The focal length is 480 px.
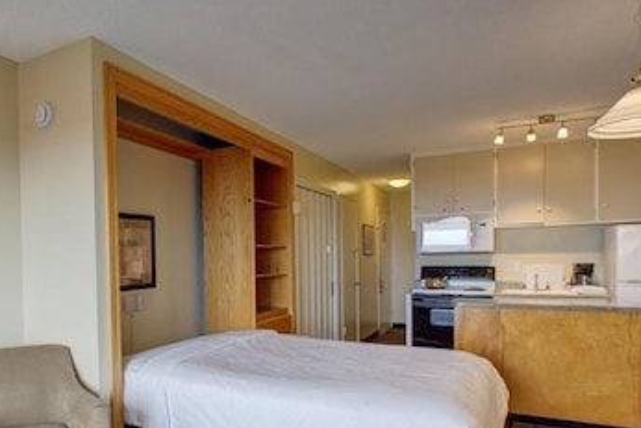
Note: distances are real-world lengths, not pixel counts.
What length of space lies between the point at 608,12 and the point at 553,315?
198cm

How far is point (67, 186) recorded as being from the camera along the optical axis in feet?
8.24

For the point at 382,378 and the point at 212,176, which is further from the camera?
the point at 212,176

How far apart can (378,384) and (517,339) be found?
6.23ft

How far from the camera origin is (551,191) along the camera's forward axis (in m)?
5.37

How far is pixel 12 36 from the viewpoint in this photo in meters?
2.46

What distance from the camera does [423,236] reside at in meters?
5.77

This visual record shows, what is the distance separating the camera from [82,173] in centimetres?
248

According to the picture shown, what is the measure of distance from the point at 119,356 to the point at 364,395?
4.54ft

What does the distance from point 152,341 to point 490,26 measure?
302cm

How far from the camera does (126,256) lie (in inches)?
132

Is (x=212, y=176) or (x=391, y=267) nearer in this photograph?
(x=212, y=176)

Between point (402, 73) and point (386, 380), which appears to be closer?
point (386, 380)

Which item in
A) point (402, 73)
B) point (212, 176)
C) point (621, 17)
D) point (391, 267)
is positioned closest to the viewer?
point (621, 17)

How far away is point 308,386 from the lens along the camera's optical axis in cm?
225

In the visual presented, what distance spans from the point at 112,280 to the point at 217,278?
1595 mm

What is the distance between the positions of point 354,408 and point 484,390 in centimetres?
79

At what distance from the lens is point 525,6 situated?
8.70 ft

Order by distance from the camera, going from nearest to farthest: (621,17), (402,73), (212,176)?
(621,17) → (402,73) → (212,176)

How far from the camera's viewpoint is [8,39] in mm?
2489

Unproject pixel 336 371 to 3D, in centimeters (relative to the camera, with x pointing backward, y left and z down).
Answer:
(-257, -7, 87)

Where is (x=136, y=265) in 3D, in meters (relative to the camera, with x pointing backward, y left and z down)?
(-3.44, 1.42, 0.40)

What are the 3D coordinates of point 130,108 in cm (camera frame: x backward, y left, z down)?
(-344, 142, -77)
